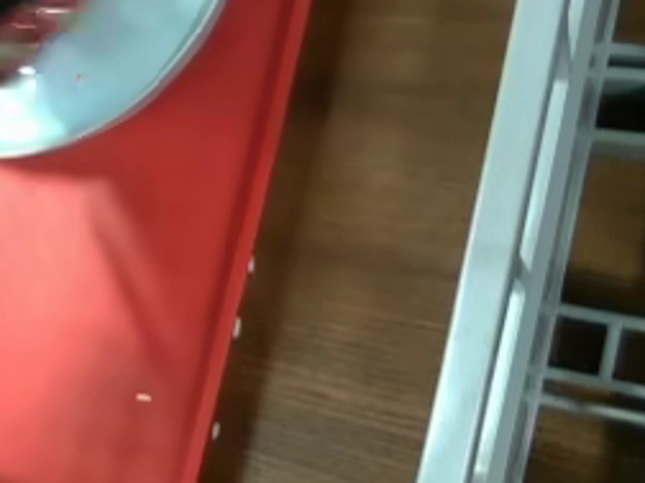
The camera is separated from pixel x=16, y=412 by 12.2 inches.
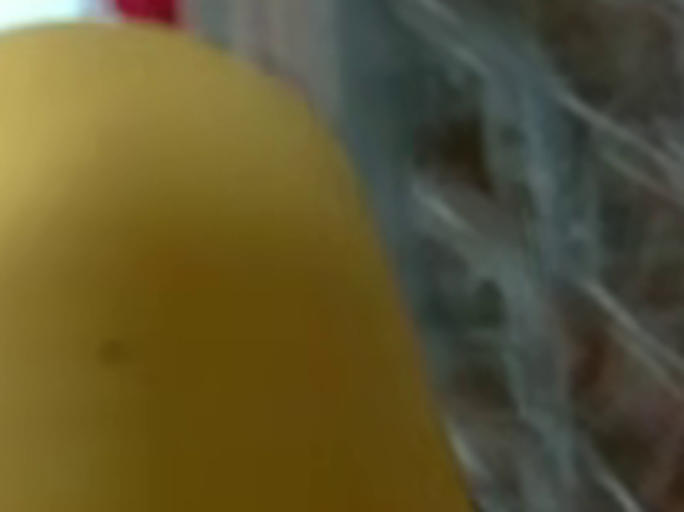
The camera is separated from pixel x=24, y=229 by 3.2 inches.
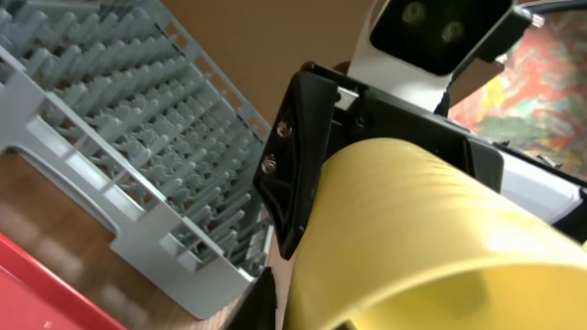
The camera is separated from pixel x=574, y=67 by 81.1 inches.
